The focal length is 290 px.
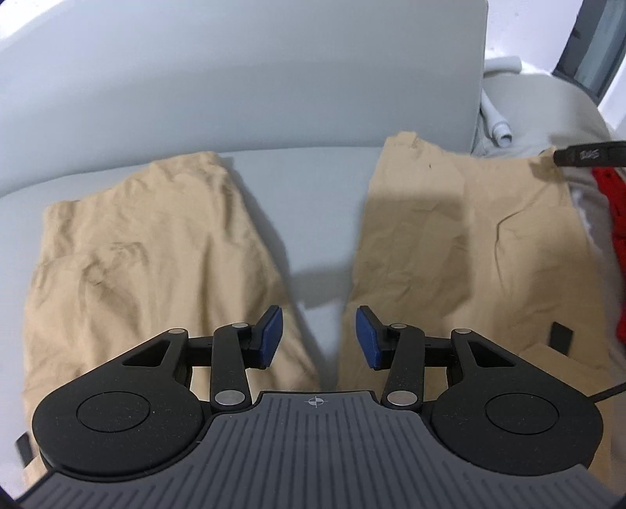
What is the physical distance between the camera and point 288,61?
0.876 ft

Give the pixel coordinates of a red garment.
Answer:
(620, 227)

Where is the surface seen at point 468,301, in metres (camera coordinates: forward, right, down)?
(0.198, 0.114, 0.039)

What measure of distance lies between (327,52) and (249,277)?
252mm

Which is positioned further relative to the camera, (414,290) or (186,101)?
(186,101)

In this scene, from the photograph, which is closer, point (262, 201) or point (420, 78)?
point (262, 201)

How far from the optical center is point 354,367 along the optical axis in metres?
0.167

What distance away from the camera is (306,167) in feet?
0.851

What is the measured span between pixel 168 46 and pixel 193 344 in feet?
1.039

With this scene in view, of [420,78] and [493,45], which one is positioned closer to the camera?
[420,78]

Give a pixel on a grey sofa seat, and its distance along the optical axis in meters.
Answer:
(313, 219), 0.226 meters

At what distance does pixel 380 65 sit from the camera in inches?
11.05

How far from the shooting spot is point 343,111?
0.309 m

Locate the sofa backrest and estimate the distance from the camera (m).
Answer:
(235,71), 0.265 m

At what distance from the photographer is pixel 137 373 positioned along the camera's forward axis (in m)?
0.062

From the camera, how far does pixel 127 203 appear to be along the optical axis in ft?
0.714

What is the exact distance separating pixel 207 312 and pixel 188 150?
0.723ft

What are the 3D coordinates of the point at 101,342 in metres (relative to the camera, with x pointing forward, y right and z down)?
(0.150, -0.148, 0.063)

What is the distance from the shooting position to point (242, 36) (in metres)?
0.241

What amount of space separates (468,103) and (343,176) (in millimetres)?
229
